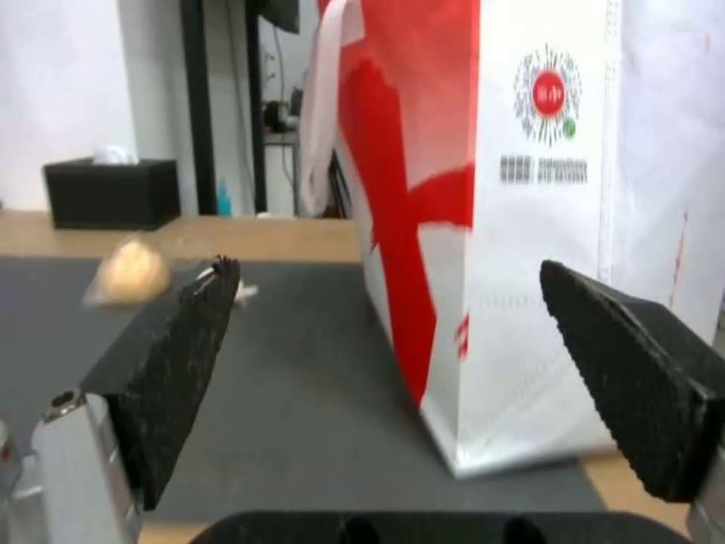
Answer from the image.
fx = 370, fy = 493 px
From where the picture was taken, the spot at (458, 423) is about 25 cm away.
From where the picture was taken, the spot at (247, 181) is about 151 cm away.
From where the picture was taken, the spot at (281, 418) is about 32 cm away.
From where the picture was taken, the spot at (690, 46) is about 22 cm away.
